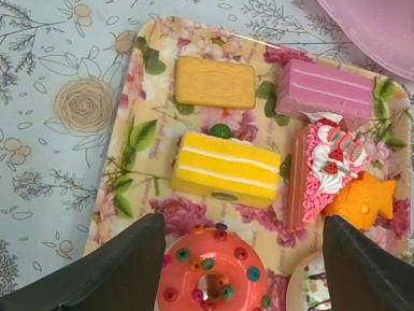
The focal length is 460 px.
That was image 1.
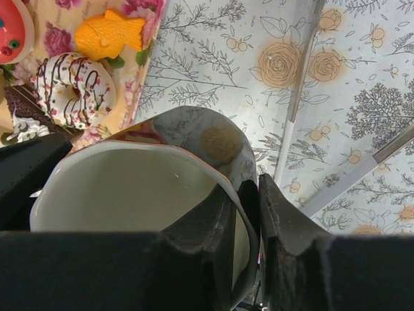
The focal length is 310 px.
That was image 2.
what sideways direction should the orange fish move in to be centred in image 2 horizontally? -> Right.
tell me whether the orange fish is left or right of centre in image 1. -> Right.
